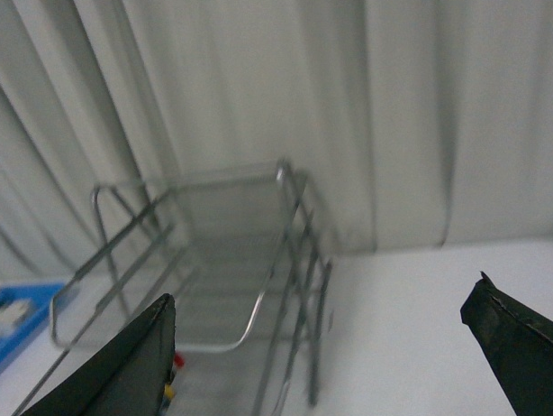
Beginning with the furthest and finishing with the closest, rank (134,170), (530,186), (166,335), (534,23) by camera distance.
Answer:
1. (134,170)
2. (530,186)
3. (534,23)
4. (166,335)

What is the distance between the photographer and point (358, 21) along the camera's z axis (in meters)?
0.46

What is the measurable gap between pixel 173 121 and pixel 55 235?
0.40 meters

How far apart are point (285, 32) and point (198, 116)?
17.8cm

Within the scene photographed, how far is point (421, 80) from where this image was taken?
0.48 metres

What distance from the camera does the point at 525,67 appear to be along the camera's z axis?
44.4 centimetres

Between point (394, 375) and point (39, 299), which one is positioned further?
point (39, 299)

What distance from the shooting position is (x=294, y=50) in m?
0.48

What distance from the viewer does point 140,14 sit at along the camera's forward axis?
482 millimetres

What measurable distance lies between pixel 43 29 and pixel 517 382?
2.098 ft

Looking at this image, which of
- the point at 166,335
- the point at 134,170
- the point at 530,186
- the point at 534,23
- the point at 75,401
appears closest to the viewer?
the point at 75,401

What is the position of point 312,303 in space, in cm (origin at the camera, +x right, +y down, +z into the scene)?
(5.9, 15.6, 58.2)

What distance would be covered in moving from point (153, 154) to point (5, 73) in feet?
0.85

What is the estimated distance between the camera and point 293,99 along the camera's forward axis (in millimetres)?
509

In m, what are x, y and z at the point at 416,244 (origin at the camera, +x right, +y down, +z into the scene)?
(0.239, 0.063, 0.608)

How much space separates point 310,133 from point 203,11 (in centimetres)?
21.5

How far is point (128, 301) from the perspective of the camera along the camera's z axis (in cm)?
54.6

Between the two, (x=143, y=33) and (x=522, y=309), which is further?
(x=143, y=33)

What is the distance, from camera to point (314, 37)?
0.47 m

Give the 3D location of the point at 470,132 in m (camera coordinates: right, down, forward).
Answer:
(0.269, -0.105, 0.495)

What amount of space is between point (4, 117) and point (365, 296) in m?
0.69

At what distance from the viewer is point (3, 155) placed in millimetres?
661

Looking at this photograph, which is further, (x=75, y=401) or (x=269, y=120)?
(x=269, y=120)
